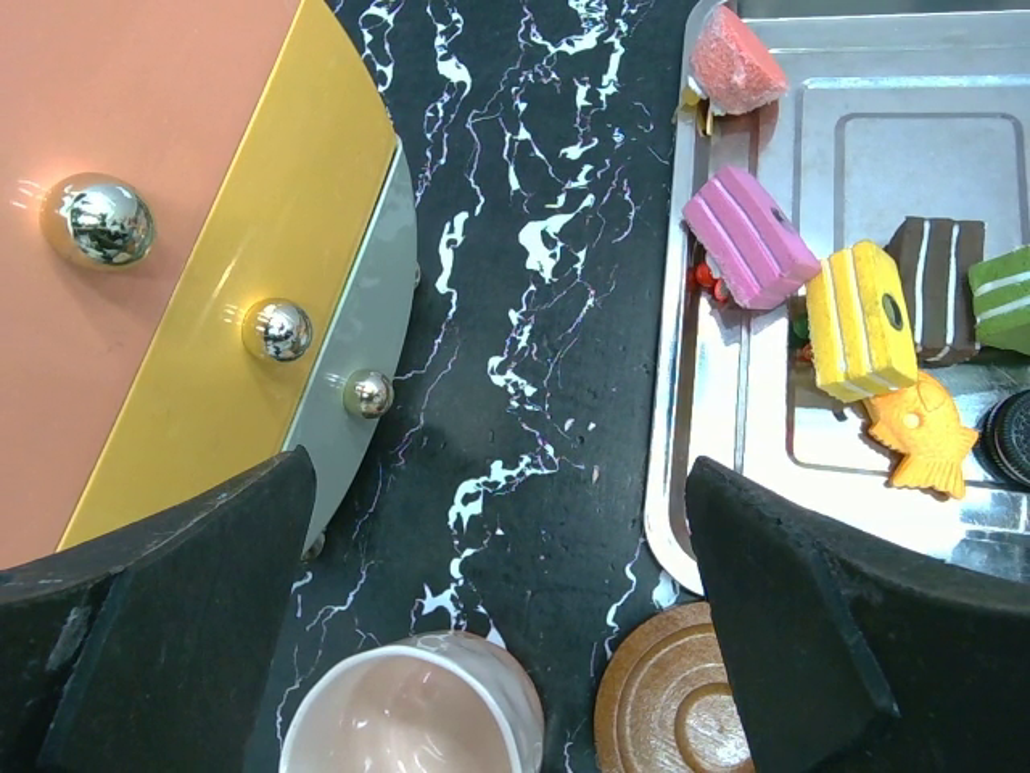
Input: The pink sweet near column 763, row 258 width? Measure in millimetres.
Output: 37 mm
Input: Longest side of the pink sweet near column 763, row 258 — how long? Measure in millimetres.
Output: 68 mm
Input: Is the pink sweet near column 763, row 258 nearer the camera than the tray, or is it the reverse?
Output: the pink sweet
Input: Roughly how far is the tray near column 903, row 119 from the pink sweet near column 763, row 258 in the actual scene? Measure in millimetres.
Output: 135 mm
